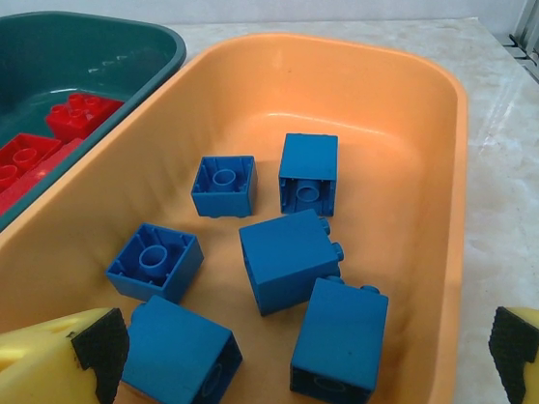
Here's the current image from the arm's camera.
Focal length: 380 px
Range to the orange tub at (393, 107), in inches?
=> 9.8 in, roughly.
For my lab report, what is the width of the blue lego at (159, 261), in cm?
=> About 3.5 cm, judging by the image.
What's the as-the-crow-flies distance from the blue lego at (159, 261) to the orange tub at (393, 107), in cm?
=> Roughly 16.8 cm.
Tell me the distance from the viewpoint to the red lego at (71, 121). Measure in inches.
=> The depth is 10.1 in.
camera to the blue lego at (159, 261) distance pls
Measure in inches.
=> The camera is 7.3 in from the blue lego at (159, 261).
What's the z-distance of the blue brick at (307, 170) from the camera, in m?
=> Approximately 0.208 m.
